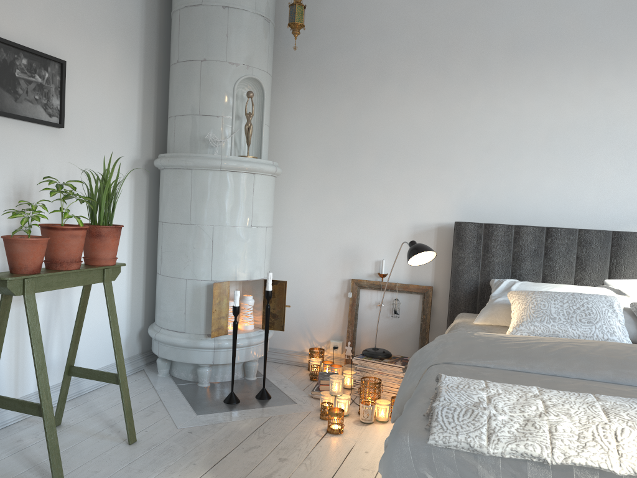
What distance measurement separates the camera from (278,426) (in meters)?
2.70

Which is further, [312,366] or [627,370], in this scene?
[312,366]

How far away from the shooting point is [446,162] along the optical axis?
3422mm

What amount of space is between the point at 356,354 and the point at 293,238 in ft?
2.92

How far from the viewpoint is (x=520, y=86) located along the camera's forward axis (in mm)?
3266

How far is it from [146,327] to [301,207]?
4.22ft

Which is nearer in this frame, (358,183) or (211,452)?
(211,452)

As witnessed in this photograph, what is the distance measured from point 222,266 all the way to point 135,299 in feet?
2.28

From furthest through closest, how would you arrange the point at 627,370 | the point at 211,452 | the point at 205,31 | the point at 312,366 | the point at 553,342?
the point at 312,366, the point at 205,31, the point at 211,452, the point at 553,342, the point at 627,370

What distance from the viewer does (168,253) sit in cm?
323

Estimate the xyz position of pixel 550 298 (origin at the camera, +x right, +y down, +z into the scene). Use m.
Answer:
(1.08, 0.23, 2.58)

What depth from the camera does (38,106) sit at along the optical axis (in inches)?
103

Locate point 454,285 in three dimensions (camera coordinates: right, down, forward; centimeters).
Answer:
(81, 22, 329)

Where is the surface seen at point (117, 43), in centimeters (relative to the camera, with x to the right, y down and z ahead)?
(-114, -116, 312)

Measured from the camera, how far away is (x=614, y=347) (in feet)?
6.85

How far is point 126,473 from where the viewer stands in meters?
2.16

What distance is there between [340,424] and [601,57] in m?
2.49

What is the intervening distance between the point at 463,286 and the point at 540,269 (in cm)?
44

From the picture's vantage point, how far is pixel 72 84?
2.82 meters

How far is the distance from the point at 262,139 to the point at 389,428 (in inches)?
70.9

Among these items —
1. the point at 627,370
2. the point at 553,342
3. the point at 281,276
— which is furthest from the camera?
the point at 281,276

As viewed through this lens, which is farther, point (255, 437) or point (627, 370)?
point (255, 437)

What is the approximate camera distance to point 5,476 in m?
2.09
